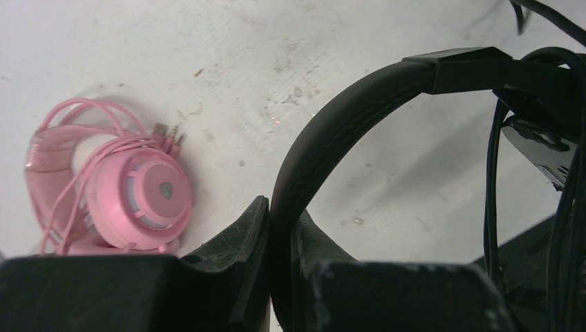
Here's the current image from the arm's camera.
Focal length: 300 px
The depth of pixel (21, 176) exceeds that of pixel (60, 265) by 35.5 cm.
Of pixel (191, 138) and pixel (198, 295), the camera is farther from pixel (191, 138).
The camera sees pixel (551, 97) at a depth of 9.9 cm.
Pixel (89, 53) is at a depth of 34.3 cm.
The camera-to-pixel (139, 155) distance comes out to 28.7 cm.
